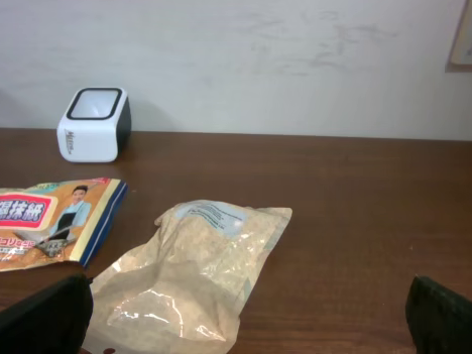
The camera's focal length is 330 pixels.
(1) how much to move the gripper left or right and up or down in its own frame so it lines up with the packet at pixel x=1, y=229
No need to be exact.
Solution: 25 cm left; 12 cm down
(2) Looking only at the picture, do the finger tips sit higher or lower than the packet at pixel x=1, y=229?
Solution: Lower
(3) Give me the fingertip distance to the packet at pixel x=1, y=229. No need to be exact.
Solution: About 34 cm
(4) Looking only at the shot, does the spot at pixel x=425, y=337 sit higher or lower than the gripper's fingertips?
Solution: Lower
